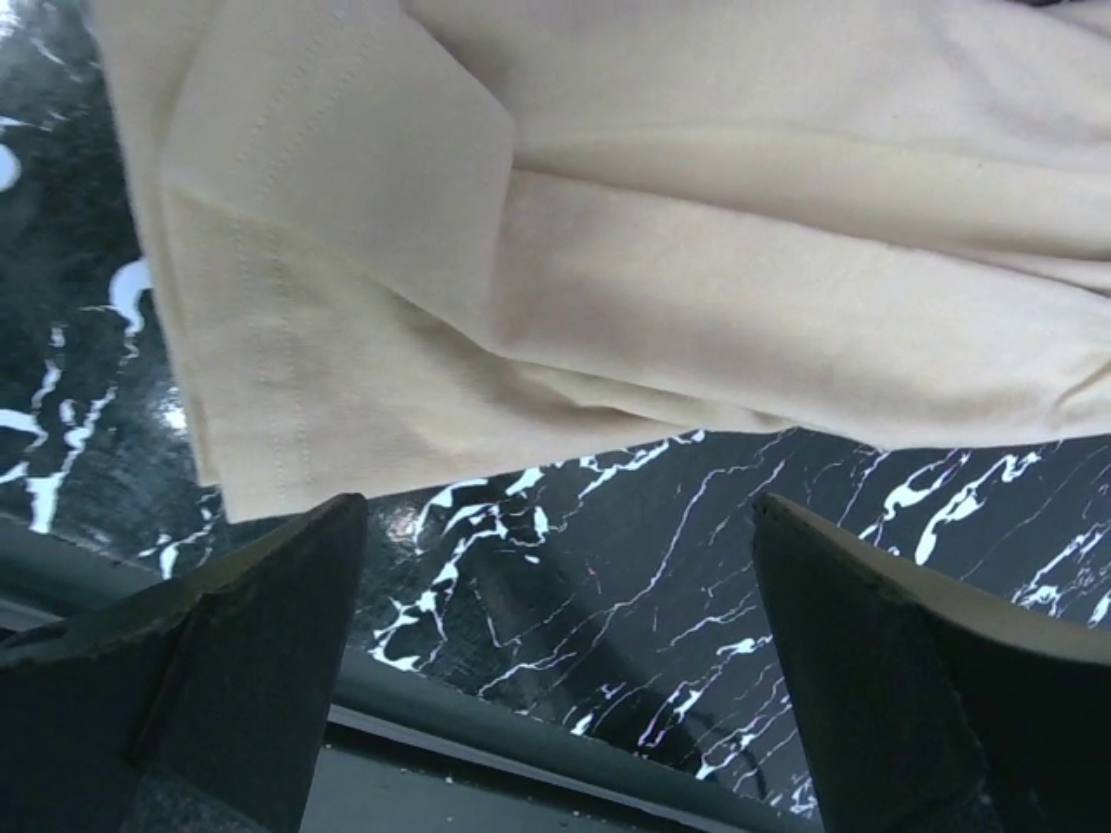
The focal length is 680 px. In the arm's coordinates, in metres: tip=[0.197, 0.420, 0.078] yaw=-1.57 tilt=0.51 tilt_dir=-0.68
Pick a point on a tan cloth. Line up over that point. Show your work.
Tan cloth: at (464, 238)
Going straight down, the gripper lands at: (492, 406)
Offset right in the picture ~ -0.009 m
Offset up in the picture ~ 0.053 m
Picture right, in the arm's axes = (cos(yaw), sin(yaw)) = (cos(-1.57), sin(-1.57)) = (0.001, -1.000)
Picture up, in the arm's axes = (-sin(yaw), cos(yaw)) = (1.000, 0.001)
Move = offset right * picture right + offset up * picture up = -0.009 * (0.001, -1.000) + 0.053 * (1.000, 0.001) = (0.053, 0.009) m
New position = tip + move = (0.197, 0.420) + (0.053, 0.009) = (0.250, 0.429) m
Distance to move = sqrt(0.053**2 + 0.009**2) = 0.054 m
Lined up before the move (within 0.02 m)? 0.054 >= 0.02, so no
